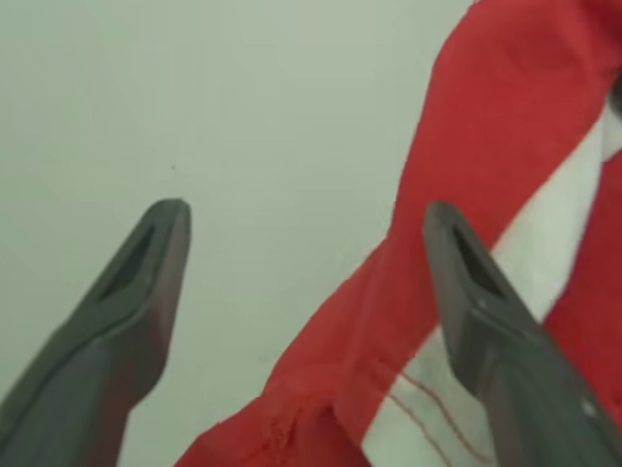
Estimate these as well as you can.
Input: What is the depth value of the point at (3, 370)?
A) 1.04 meters B) 0.55 meters
Output: B
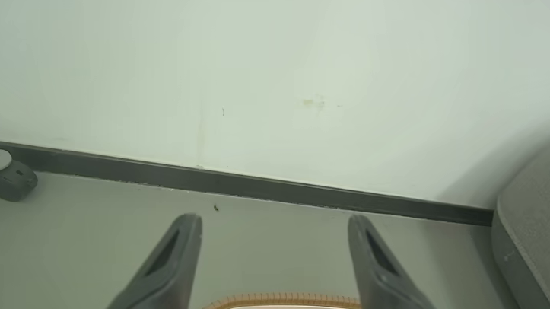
Input: What is the depth value of the point at (332, 114)?
A) 0.40 meters B) 0.57 meters
Output: B
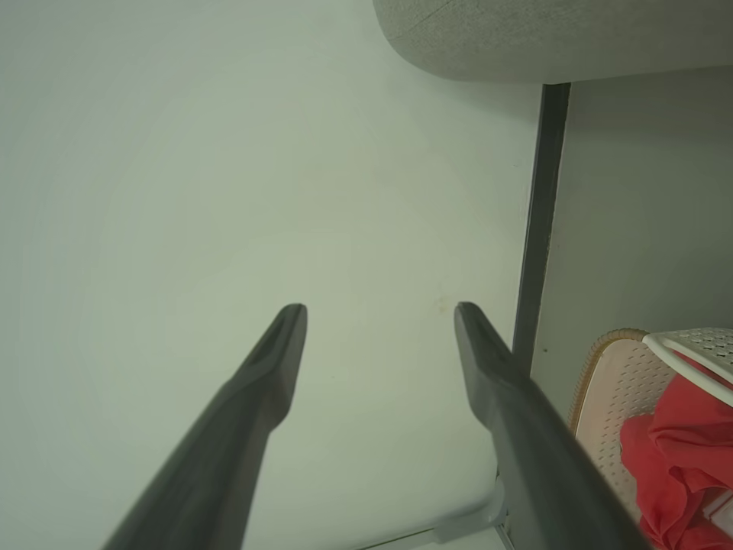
Input: What is the depth value of the point at (377, 211)?
A) 0.59 meters B) 0.33 meters
Output: A
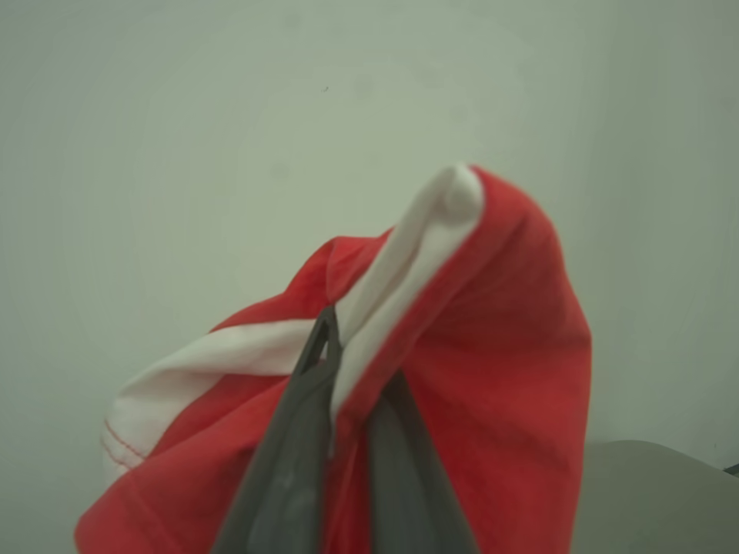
Input: What is the depth value of the point at (430, 68)?
A) 0.26 meters B) 0.50 meters C) 0.94 meters D) 0.14 meters
Output: B
